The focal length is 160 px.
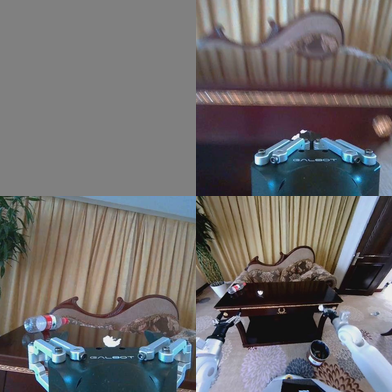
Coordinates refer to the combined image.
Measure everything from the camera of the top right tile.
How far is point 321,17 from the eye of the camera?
168.3 cm

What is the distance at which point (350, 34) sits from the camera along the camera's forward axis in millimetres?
2274

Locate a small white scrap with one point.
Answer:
[303,131]

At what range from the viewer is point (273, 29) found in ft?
5.83

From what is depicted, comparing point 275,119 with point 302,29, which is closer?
point 275,119

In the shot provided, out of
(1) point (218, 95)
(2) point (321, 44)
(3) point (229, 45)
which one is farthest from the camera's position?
(3) point (229, 45)

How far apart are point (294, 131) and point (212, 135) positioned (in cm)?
18.8

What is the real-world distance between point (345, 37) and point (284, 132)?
2278 millimetres

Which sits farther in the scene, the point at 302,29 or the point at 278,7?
the point at 278,7

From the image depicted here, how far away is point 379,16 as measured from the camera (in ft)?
7.20

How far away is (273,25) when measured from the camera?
1.76 m

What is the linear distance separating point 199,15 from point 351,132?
2.58 m

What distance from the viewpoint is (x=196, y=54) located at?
21.08 inches

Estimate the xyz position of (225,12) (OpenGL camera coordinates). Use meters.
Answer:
(-0.910, 1.144, -2.182)

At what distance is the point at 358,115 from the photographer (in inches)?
13.35

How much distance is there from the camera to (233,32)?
2.25 metres

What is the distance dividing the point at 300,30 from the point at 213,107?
5.162 feet

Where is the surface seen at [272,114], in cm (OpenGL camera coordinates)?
(-4.6, -3.5, -34.2)
